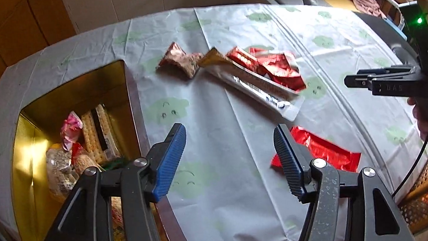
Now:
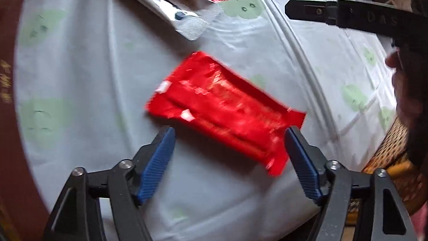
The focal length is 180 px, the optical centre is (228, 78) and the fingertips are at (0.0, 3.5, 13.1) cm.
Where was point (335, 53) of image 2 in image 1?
[378, 107]
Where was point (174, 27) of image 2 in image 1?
[280, 114]
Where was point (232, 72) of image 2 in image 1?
[316, 136]
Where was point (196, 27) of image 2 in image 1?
[293, 112]
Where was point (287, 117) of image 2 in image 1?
[350, 157]
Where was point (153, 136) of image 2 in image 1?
[277, 179]
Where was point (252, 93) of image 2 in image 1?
[329, 146]
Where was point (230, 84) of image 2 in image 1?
[317, 143]
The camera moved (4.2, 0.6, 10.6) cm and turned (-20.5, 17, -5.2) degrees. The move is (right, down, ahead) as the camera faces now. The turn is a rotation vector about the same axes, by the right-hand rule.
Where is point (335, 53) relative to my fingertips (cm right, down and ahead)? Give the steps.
Match in image 1: (378, 107)
Lens distortion: too large to triangulate
Depth ≈ 23.7 cm
Right of the camera ≈ 16.3 cm
Down from the camera ≈ -3.9 cm
Offset = (right, down, depth) - fingertips = (16.3, -3.9, 23.7) - (0.0, 3.5, 13.1) = (16.3, -7.4, 10.6) cm
Would closing now pinch that exact spot? no
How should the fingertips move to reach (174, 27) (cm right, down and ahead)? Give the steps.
Match in image 1: (280, 114)
Lens distortion: too large to triangulate
Depth ≈ 14.0 cm
Right of the camera ≈ -4.5 cm
Down from the camera ≈ -4.3 cm
Offset = (right, down, depth) - fingertips = (-4.5, -4.3, 14.0) - (0.0, 3.5, 13.1) = (-4.5, -7.8, 0.9) cm
Would closing now pinch that exact spot? no
